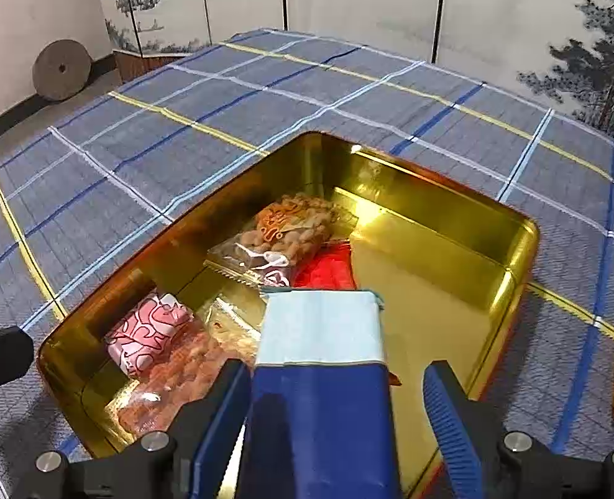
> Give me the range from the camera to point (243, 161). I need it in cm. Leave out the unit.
33.2
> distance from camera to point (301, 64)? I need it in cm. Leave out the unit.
50.3
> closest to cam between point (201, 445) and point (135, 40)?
point (201, 445)
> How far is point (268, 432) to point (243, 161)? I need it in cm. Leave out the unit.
25.8
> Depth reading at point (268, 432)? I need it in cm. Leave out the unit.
12.0
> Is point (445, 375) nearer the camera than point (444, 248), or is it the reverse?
point (445, 375)
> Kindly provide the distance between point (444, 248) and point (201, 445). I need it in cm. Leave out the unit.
21.4
